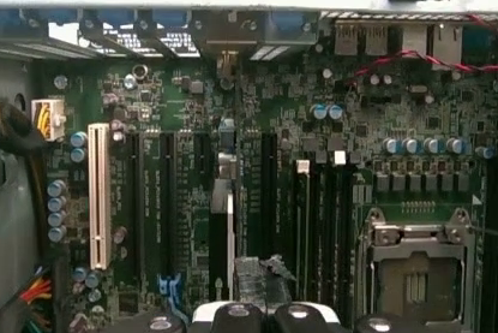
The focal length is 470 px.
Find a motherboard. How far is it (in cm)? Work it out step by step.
Position in the image: (333, 158)
Edges: (48, 180), (486, 180)
Apparent size = 486 - 48 = 438 px
Actual size ≈ 27.4 cm
Distance from the camera = focal length * actual size / apparent size = 470 * 27.4 / 438 = 29.4 cm
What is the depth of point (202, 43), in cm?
18.7
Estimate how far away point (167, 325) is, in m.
0.101
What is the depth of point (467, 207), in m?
0.299
